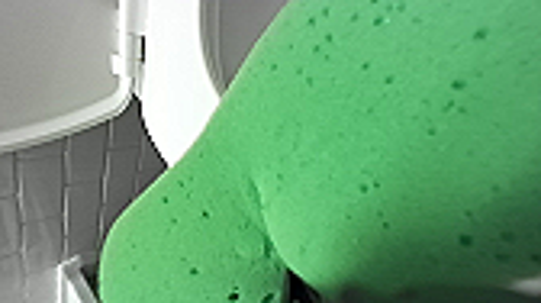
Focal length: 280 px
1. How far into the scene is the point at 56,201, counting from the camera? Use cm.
around 61.2 centimetres
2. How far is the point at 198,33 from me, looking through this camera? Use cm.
around 21.8 centimetres
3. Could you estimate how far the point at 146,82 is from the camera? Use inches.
around 10.3 inches
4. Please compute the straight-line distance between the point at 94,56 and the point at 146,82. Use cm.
around 5.2 centimetres
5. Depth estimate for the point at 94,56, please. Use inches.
around 10.2 inches
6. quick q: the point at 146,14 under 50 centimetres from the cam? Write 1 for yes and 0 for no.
1
